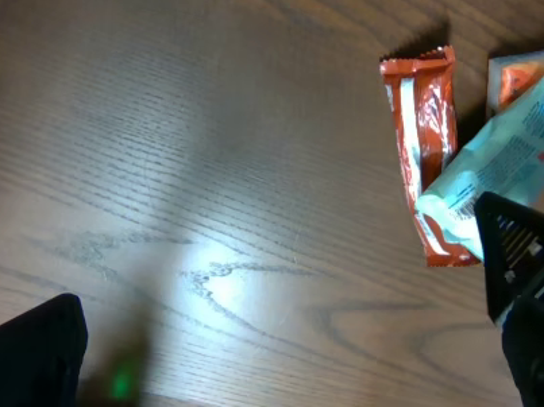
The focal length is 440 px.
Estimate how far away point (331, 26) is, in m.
0.300
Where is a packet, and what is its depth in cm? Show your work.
Position in the image: (508, 163)
Opposite edges: (479, 134), (539, 194)
Span in pixels = √((539 − 479)² + (194 − 134)²) = 85 px
Actual span ≈ 5.6 cm
Distance from the camera = focal length × actual span / span in pixels = 440 × 5.6 / 85 = 29.0 cm
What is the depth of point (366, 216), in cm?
35.5
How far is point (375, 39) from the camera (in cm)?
30.6
